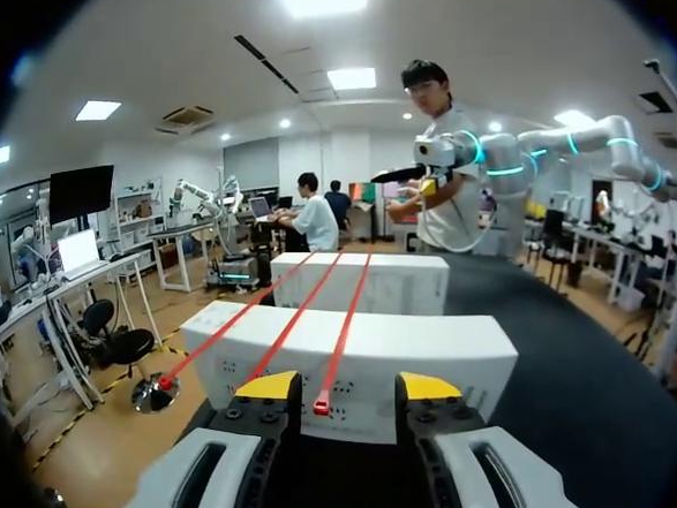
The point at (223, 241) — depth? No need to be exact. Write numbers in words.
two hundred seventy centimetres
Ranking the point at (452, 301) and the point at (223, 126) by distance from the camera, which comes out farther?
the point at (223, 126)
closest to cam between the point at (203, 379) and the point at (542, 281)?
the point at (203, 379)
Give me the range from the camera to the point at (320, 67). No need to be exact. Write numbers in words.
two hundred thirty-six centimetres
distance from camera to the point at (361, 88)? No need to be exact. Write numbers in words.
three hundred three centimetres
